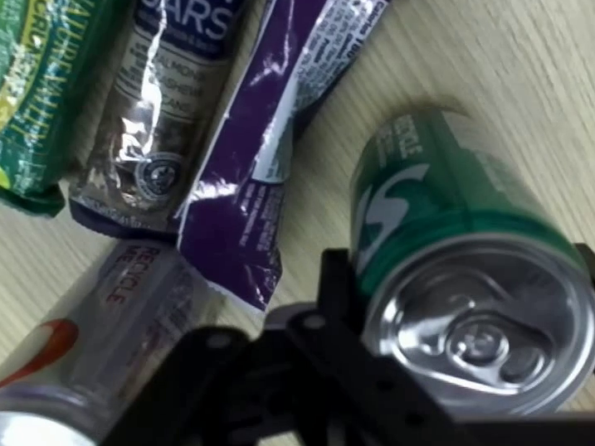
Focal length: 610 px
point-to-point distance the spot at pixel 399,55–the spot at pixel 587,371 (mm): 128
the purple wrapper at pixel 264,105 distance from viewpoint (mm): 199
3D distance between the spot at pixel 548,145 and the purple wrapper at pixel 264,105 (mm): 107
